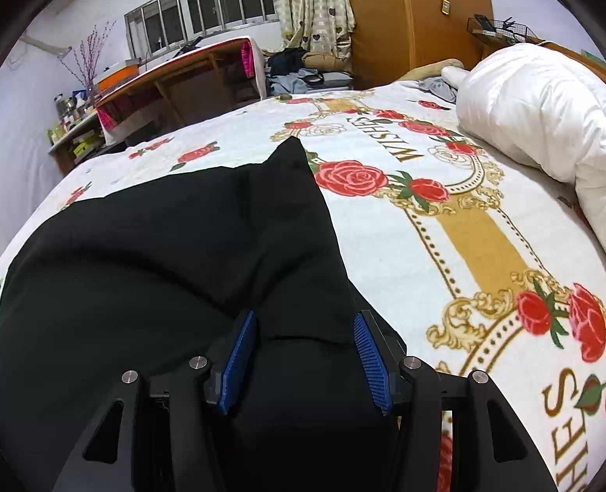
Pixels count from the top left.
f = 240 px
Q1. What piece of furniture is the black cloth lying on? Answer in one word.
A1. Bed

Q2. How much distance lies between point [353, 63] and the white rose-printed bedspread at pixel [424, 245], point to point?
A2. Approximately 158.6 centimeters.

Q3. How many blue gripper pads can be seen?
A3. There are two blue gripper pads.

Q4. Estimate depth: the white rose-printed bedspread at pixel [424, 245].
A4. I'd estimate 19.7 centimeters.

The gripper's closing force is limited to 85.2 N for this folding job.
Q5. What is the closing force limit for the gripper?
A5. 85.2 N

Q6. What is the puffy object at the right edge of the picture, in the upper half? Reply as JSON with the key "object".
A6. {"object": "white duvet"}

